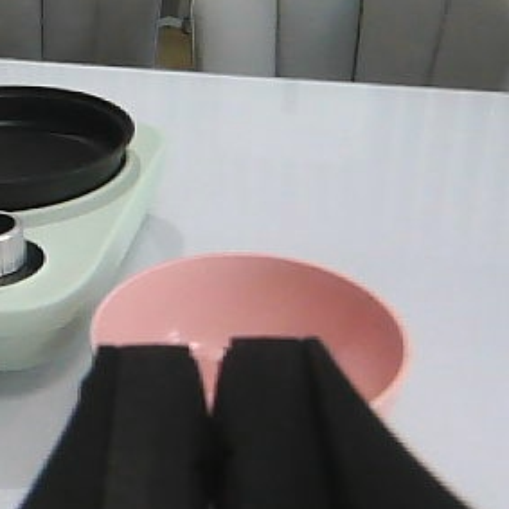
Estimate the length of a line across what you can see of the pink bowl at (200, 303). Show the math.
Physical span: about 13.0 cm
Edge pixels: (94, 319), (403, 336)
Apparent span = sqrt((403 - 94)^2 + (336 - 319)^2) = 309 px
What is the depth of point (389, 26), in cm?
130.8
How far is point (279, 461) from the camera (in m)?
0.091
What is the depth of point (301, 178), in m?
0.671
